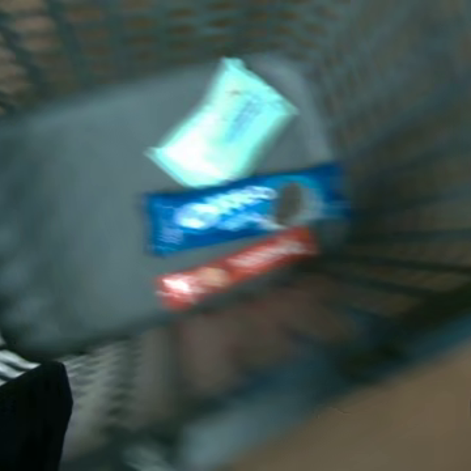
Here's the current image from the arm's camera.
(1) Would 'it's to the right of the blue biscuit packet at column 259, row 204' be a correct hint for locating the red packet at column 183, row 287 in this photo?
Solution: no
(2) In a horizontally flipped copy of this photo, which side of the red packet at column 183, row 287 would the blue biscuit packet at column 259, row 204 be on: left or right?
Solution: left
